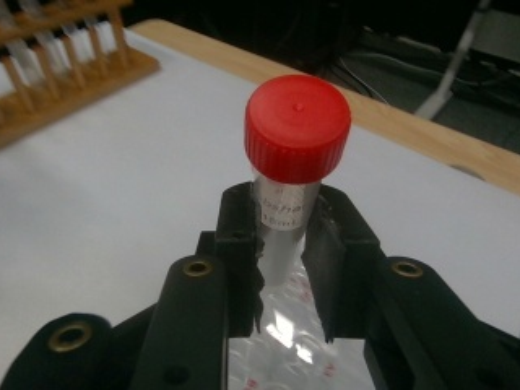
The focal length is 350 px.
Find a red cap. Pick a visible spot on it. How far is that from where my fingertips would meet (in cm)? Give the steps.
Where the fingertips would meet: at (274, 215), depth ≈ 11.2 cm
Red cap: at (298, 109), depth ≈ 6.3 cm
Ahead = object depth − fingertip depth = 6.3 − 11.2 = -4.9 cm
Right of the fingertips ≈ 0.0 cm
Down from the fingertips ≈ -2.2 cm
Total distance = √(ahead² + right² + down²) = √((-4.9)² + 0.0² + (-2.2)²) = 5.4 cm
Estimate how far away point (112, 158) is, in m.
0.34
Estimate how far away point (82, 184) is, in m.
0.32
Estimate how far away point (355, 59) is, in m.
1.82
